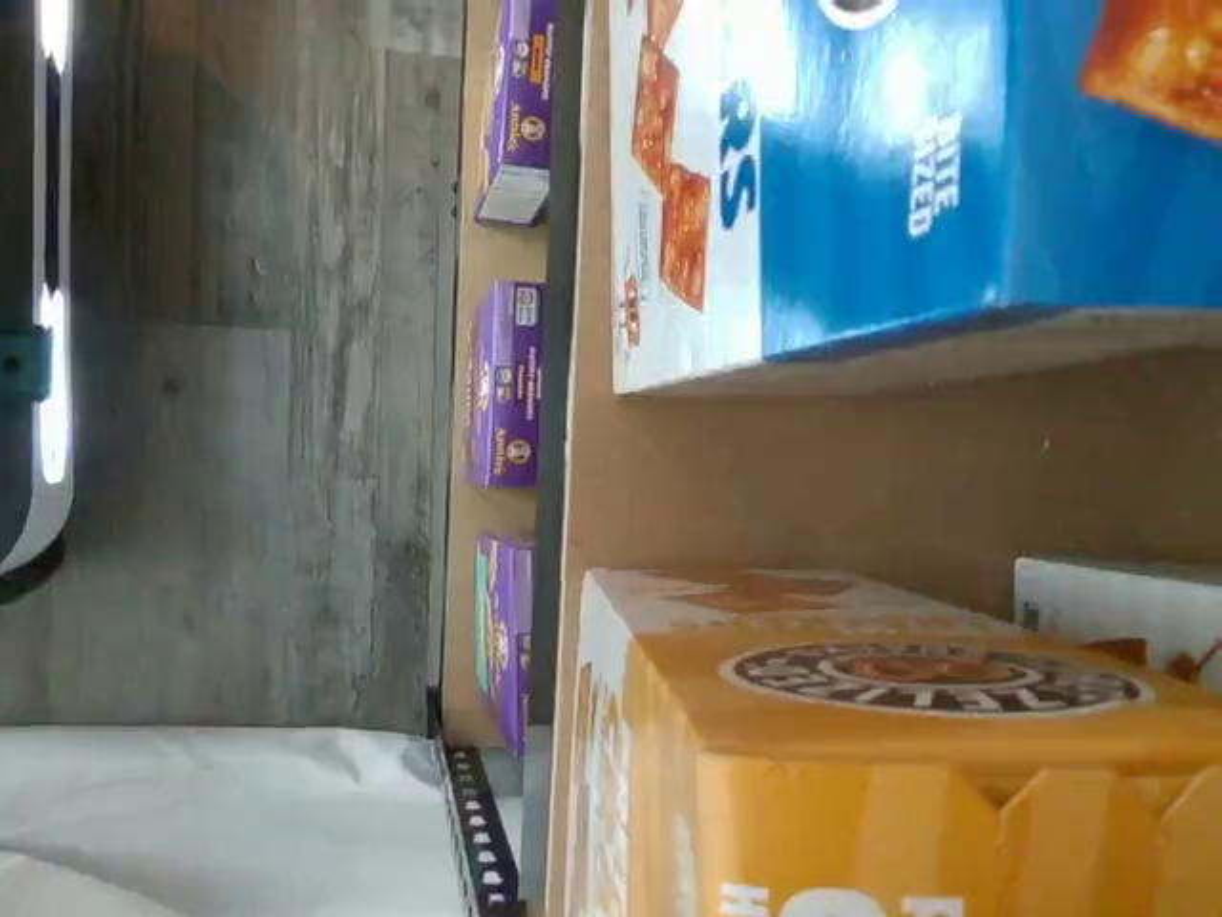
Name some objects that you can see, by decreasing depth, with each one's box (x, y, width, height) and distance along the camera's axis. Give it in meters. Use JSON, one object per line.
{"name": "white sheet", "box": [0, 728, 462, 189], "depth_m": 0.939}
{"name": "purple snack box", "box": [479, 535, 54, 222], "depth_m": 0.796}
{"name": "purple snack box", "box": [475, 0, 83, 225], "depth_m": 0.771}
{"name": "purple snack box", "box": [466, 281, 78, 206], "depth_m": 0.770}
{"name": "black perforated metal rail", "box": [437, 741, 88, 176], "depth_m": 0.667}
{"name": "black perforated metal rail", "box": [519, 0, 67, 913], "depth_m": 0.366}
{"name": "white box", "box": [1014, 558, 208, 134], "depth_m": 0.279}
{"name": "blue snack box", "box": [611, 0, 611, 392], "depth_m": 0.162}

